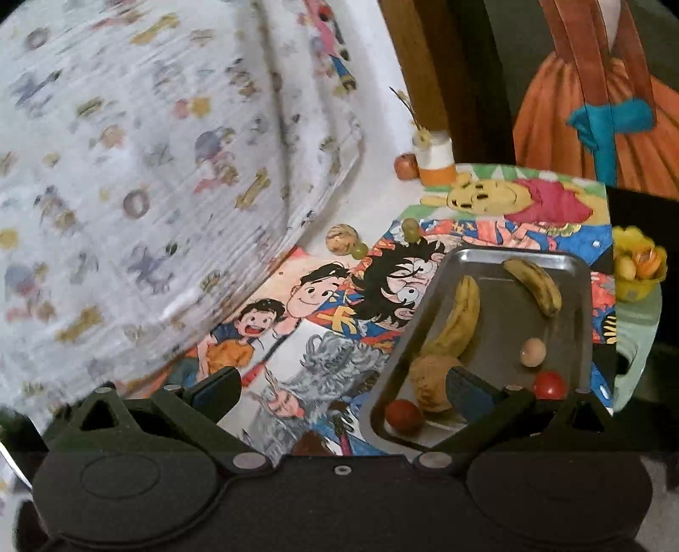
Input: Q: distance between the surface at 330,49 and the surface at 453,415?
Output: ~25.9 inches
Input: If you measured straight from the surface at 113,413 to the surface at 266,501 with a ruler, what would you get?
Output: ~1.9 inches
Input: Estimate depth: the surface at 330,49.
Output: ~19.8 inches
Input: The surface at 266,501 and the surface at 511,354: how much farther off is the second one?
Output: ~9.9 inches
